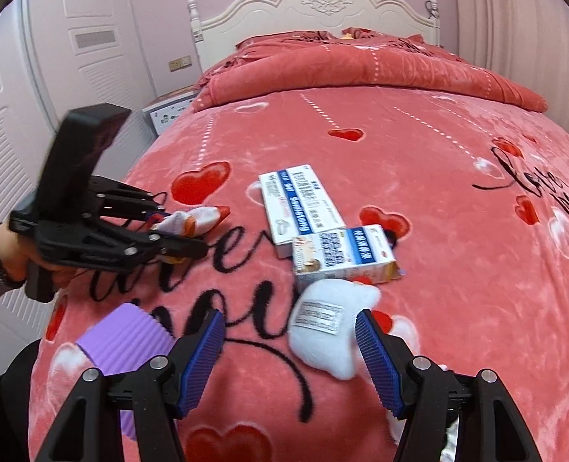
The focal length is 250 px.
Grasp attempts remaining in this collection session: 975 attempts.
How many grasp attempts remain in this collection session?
There are 975 grasp attempts remaining in this session.
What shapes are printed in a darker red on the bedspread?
Hearts
Kindly provide the distance between the spot at pixel (x=277, y=158) and the white wad at (x=328, y=328). Use cm.
25.3 cm
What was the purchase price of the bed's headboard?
Cannot be determined from the photo
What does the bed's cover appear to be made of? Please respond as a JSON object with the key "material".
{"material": "fabric"}
